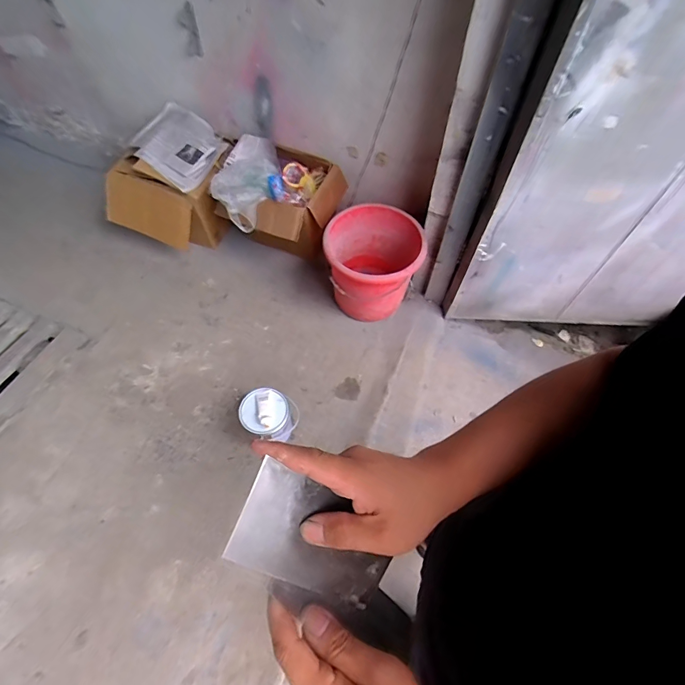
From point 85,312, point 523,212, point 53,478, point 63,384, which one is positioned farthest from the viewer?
point 85,312

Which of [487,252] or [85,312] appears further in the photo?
[85,312]

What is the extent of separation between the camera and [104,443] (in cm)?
137.9

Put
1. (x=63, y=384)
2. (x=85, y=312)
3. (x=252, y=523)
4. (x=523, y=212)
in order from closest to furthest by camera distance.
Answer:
(x=252, y=523)
(x=523, y=212)
(x=63, y=384)
(x=85, y=312)

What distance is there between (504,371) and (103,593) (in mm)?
1589

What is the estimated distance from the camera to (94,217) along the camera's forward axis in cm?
194.1

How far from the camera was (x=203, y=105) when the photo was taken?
1.755 meters

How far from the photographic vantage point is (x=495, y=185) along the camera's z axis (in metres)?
1.194

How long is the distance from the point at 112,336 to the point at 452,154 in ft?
4.800

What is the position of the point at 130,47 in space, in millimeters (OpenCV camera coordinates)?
(-915, -1275, 1695)

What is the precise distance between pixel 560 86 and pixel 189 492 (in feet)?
4.908

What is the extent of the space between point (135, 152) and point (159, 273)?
0.518 metres

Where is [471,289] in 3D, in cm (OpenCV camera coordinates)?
(50.9, -20.8, 154.0)

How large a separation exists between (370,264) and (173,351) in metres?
0.907

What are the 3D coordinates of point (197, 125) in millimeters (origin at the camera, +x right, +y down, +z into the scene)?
(-628, -938, 1692)

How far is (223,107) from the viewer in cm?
172.2

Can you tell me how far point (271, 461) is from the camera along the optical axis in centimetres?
26.9

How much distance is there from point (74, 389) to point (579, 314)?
2062mm

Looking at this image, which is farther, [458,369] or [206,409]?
[458,369]

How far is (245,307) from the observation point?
1728 millimetres

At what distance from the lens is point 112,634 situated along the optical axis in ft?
3.586

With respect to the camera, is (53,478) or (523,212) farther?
(53,478)

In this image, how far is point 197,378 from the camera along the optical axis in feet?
5.016
